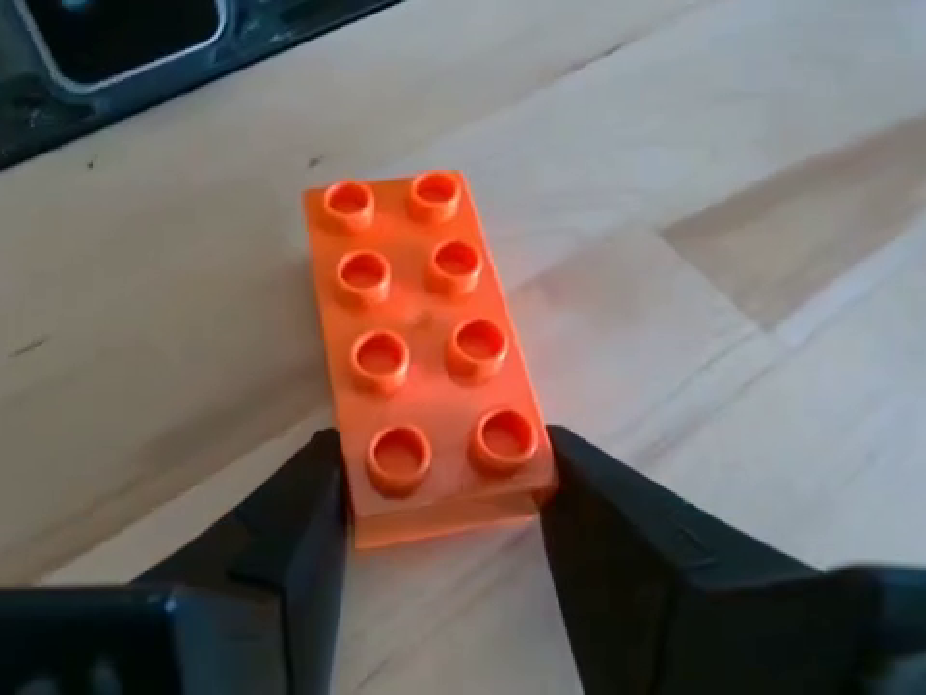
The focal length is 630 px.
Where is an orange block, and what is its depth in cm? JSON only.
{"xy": [450, 462], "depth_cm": 9.2}
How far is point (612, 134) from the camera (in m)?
0.156
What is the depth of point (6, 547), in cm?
10.5
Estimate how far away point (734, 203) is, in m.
0.145
